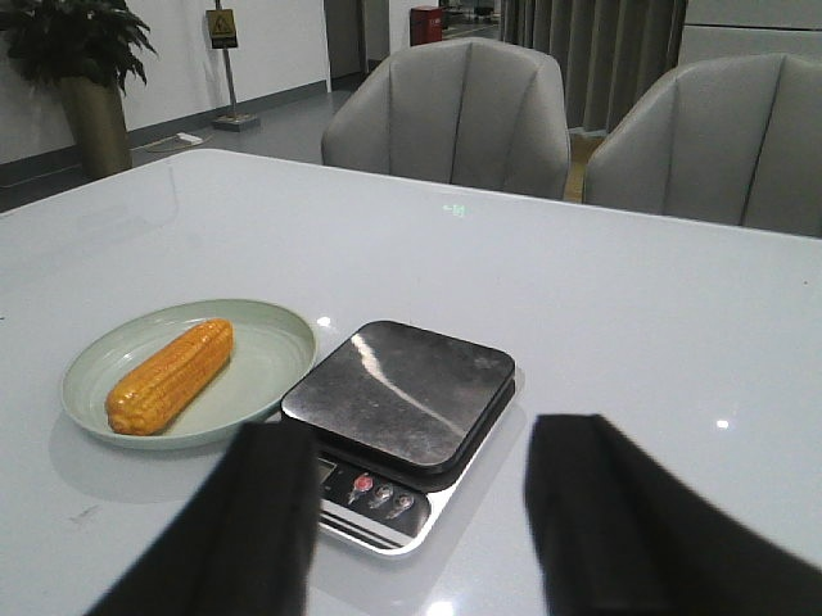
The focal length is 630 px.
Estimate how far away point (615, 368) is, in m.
0.54
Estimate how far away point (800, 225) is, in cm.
99.7
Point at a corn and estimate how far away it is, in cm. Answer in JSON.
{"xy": [152, 394], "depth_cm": 45.5}
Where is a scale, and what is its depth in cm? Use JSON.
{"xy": [403, 403], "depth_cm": 43.9}
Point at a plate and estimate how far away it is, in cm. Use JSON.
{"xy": [275, 343], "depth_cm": 56.6}
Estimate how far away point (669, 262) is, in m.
0.71
